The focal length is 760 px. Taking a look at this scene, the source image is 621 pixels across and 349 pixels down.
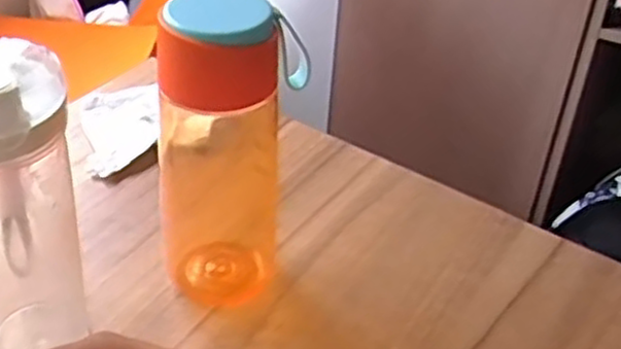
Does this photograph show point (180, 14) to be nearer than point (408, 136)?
Yes

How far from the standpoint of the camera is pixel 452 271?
522mm

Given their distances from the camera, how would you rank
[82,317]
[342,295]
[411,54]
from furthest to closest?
1. [411,54]
2. [342,295]
3. [82,317]

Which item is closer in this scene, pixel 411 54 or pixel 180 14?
pixel 180 14

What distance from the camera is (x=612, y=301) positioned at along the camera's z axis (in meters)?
0.51

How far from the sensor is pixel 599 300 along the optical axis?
508 millimetres

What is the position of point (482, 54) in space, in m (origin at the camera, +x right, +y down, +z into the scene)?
(0.293, -0.212, 1.352)

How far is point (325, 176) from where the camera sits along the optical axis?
584 millimetres

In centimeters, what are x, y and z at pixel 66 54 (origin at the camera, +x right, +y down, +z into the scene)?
(-48.0, -23.6, 143.3)

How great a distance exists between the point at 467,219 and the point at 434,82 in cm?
91.0

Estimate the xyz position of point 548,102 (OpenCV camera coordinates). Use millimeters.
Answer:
(402, -128, 1364)

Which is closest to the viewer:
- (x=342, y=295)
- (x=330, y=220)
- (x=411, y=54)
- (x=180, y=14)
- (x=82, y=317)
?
(x=180, y=14)

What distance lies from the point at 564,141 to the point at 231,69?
114.1cm

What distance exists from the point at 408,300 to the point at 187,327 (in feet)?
0.46

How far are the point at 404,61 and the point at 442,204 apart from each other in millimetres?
912

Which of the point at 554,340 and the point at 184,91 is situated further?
the point at 554,340

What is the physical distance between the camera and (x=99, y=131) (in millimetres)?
602

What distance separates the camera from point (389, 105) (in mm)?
1515

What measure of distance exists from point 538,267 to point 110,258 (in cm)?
28.3

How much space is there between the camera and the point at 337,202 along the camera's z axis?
56.6 centimetres

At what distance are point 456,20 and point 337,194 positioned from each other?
2.747ft

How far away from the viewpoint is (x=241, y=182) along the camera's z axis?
482mm

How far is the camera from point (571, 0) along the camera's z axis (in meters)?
1.21
